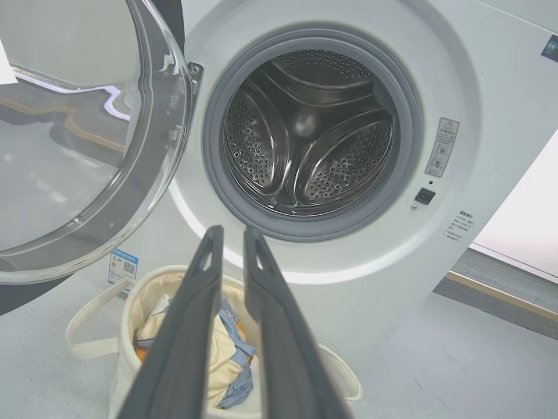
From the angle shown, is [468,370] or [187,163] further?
[468,370]

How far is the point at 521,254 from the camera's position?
152.3 cm

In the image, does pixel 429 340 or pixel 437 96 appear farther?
pixel 429 340

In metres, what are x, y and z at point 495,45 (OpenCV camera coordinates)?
(0.265, -0.202, 0.373)

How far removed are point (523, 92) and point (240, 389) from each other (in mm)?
579

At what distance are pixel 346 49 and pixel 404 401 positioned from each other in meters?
0.787

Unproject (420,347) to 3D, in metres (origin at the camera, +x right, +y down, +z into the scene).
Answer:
(0.424, 0.417, 0.934)

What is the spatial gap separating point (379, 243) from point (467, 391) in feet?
2.126

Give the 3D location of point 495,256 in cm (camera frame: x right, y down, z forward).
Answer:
(103.2, 22.4, 150.7)

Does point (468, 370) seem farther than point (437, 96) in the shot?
Yes

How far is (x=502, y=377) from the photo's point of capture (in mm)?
955

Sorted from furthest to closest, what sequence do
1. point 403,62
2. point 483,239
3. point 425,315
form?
1. point 483,239
2. point 425,315
3. point 403,62

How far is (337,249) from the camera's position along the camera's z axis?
0.543 metres

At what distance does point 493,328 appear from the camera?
1.187 meters

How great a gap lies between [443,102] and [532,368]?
112.1cm

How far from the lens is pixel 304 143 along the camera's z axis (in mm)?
818

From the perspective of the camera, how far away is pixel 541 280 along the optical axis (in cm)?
147.6

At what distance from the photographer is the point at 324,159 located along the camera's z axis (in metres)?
0.826

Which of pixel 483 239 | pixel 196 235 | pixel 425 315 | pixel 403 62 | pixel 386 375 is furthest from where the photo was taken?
pixel 483 239

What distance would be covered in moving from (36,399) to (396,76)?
75.6cm

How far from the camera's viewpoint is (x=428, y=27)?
0.383 meters

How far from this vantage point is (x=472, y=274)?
4.166 ft

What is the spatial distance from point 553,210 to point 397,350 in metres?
1.102
